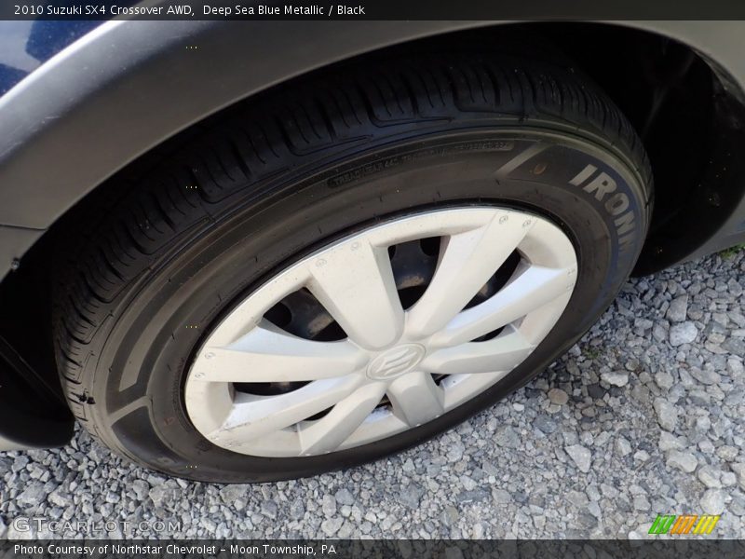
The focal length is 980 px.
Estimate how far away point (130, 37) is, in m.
0.740
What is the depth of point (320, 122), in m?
0.842
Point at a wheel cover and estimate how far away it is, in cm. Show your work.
Pixel: (383, 334)
Opposite edges: (190, 418), (573, 251)
Apparent span = sqrt((573 - 190)^2 + (418 - 251)^2) = 418 px
True span ≈ 44.1 cm
Depth = focal length * true span / apparent span = 980 * 44.1 / 418 = 103.4 cm
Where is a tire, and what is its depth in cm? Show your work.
Pixel: (318, 203)
Opposite edges: (58, 343), (616, 110)
Apparent span = sqrt((616 - 58)^2 + (343 - 110)^2) = 605 px
True span ≈ 55.3 cm
Depth = focal length * true span / apparent span = 980 * 55.3 / 605 = 89.6 cm
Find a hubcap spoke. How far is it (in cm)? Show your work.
Pixel: (277, 358)
Opposite edges: (199, 361), (363, 356)
Apparent span = sqrt((363 - 199)^2 + (361 - 356)^2) = 164 px
True span ≈ 16.4 cm
Depth = focal length * true span / apparent span = 980 * 16.4 / 164 = 98.0 cm
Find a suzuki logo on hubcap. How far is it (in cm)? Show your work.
Pixel: (396, 361)
Opposite edges: (367, 374), (424, 348)
Apparent span = sqrt((424 - 367)^2 + (374 - 348)^2) = 63 px
True span ≈ 6.8 cm
Depth = focal length * true span / apparent span = 980 * 6.8 / 63 = 105.8 cm
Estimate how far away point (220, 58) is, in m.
0.753
